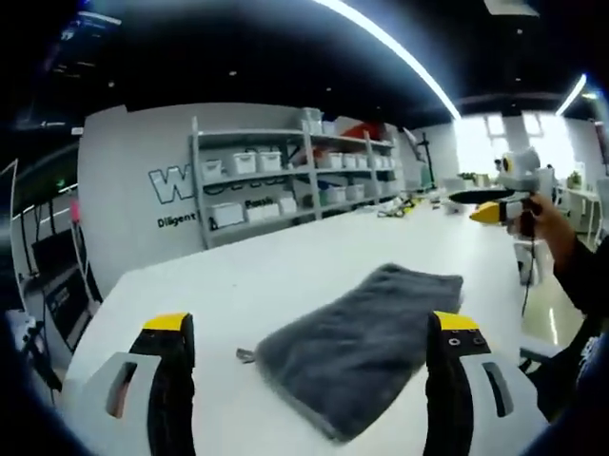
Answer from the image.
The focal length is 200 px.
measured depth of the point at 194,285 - 0.52 metres
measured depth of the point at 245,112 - 3.05 metres
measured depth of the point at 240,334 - 0.29 metres
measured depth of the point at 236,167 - 2.35 metres
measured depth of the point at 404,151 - 5.43 metres
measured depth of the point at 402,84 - 3.11 metres
